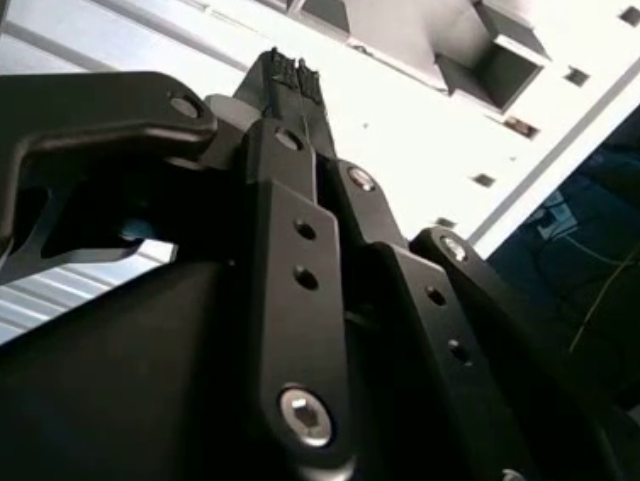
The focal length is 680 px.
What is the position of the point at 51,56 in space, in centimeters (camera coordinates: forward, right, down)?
(36.1, -15.1, -10.4)

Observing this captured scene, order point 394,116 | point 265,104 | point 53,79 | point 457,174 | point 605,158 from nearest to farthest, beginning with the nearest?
point 53,79 → point 265,104 → point 394,116 → point 457,174 → point 605,158

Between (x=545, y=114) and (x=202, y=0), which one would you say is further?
(x=545, y=114)

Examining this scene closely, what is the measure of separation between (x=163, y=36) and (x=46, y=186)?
0.949ft

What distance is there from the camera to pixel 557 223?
4.989 ft

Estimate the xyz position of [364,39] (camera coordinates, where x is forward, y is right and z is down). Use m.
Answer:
(0.365, 0.023, -0.108)

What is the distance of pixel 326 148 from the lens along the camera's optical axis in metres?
0.14

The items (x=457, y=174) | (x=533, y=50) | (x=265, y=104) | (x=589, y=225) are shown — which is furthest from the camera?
(x=589, y=225)

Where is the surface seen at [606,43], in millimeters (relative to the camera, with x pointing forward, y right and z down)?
(382, 153, -106)

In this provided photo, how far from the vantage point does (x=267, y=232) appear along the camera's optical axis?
94 mm

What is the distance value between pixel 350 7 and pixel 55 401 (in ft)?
1.06

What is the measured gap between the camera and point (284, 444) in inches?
2.59

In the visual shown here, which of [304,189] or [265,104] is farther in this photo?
[265,104]

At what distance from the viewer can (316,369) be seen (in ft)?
0.25

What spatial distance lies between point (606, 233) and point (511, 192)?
119.7 centimetres

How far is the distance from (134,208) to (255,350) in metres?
0.05

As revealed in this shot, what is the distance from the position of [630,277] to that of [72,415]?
5.654 feet

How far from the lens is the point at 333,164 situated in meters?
0.14

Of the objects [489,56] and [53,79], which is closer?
[53,79]

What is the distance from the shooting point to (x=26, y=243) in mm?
95

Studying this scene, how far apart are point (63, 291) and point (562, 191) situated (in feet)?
3.98

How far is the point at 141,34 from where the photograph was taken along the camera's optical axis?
35.7cm

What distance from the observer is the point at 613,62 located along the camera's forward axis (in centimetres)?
38.9
